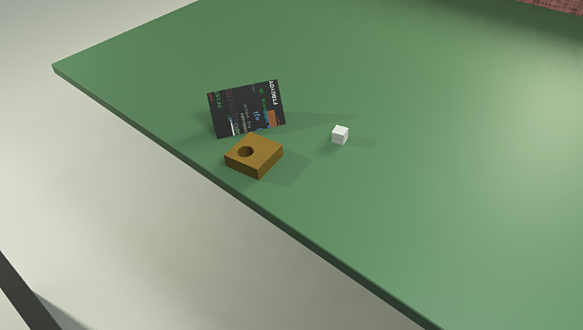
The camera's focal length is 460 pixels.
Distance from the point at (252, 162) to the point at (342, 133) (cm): 19
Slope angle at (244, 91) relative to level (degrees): 59
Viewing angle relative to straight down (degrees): 47
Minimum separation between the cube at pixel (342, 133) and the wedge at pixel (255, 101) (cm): 11
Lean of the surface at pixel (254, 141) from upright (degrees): 90
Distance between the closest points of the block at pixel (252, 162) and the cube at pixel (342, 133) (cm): 11
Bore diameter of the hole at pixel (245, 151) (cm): 3
